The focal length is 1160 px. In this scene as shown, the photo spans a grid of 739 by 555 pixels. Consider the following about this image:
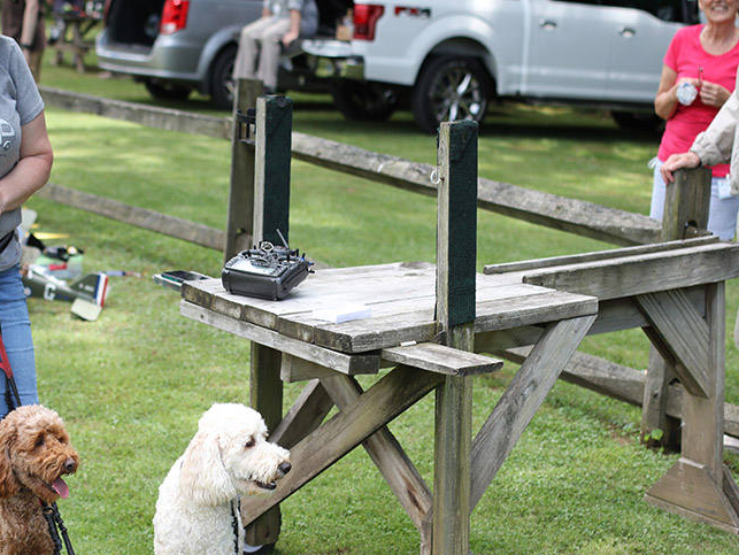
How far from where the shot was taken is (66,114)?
52.7ft

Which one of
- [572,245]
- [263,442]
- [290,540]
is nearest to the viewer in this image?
[263,442]

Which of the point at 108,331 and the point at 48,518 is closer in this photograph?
the point at 48,518

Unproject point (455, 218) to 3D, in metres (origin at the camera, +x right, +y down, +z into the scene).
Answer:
(0.26, -0.17, 3.48)

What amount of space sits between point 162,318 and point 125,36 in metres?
9.39

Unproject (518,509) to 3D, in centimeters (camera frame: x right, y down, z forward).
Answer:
(63, 98, 489)

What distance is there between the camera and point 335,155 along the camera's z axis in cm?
675

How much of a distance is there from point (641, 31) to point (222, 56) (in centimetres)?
526

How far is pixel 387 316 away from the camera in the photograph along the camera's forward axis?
355 cm

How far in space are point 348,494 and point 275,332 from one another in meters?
1.64

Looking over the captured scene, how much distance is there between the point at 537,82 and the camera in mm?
14270

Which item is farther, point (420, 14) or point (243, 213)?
point (420, 14)

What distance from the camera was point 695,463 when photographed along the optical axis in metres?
4.87

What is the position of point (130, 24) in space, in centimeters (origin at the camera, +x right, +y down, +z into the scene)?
(-326, -344, 1585)

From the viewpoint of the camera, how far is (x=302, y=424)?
14.1 ft

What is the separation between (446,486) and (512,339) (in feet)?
1.99

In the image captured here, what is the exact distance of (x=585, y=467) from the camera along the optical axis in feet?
17.6

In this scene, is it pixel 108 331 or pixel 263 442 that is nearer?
pixel 263 442

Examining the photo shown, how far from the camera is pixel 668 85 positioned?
6.13m

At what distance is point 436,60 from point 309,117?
7.90ft

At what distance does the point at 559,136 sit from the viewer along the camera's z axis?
1564cm

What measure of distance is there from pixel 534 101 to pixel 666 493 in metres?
9.93

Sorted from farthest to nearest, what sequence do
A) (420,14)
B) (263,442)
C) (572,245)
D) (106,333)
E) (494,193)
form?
1. (420,14)
2. (572,245)
3. (106,333)
4. (494,193)
5. (263,442)
